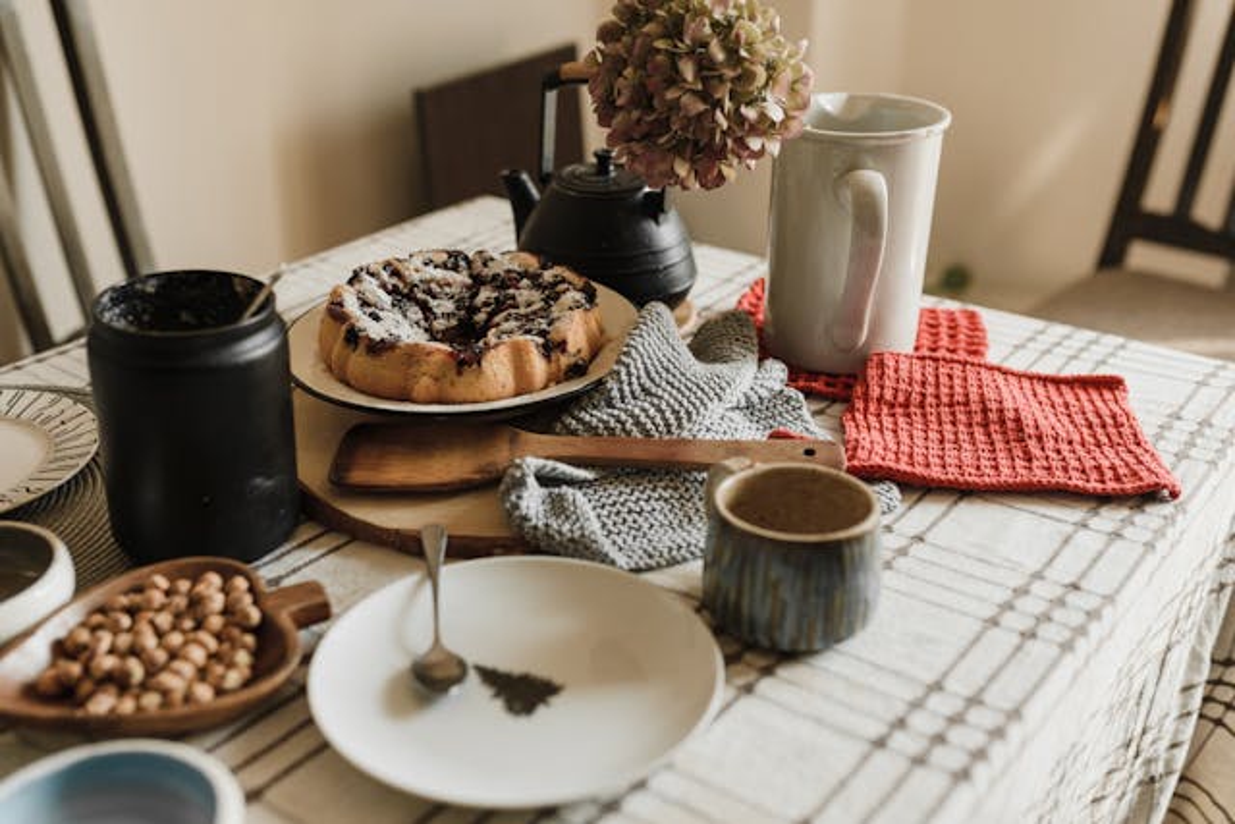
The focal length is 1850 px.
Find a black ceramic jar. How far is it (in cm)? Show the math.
Location: (192, 417)
Edges: (172, 274), (215, 552)
Size in pixels = √((215 - 172)² + (552 - 274)²) = 281 px
Real size ≈ 14.5 cm
Distance = focal length × real size / size in pixels = 1850 × 14.5 / 281 = 95.5 cm
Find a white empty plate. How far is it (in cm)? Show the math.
Location: (521, 687)
Edges: (309, 695), (722, 668)
Size in pixels = √((722 - 309)² + (695 - 668)²) = 414 px
Real size ≈ 20.2 cm
Distance = focal length × real size / size in pixels = 1850 × 20.2 / 414 = 90.3 cm
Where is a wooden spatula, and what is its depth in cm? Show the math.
Location: (508, 442)
Edges: (334, 458), (840, 450)
Size in pixels = √((840 - 334)² + (458 - 450)²) = 506 px
Real size ≈ 28.7 cm
Distance = focal length × real size / size in pixels = 1850 × 28.7 / 506 = 104.9 cm
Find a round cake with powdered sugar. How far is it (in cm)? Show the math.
Location: (460, 327)
Edges: (319, 332), (599, 321)
Size in pixels = √((599 - 319)² + (332 - 321)²) = 280 px
Real size ≈ 16.8 cm
Distance = focal length × real size / size in pixels = 1850 × 16.8 / 280 = 111.0 cm
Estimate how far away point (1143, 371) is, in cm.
121.9
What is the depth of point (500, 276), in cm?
116.8
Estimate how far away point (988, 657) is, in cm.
92.8
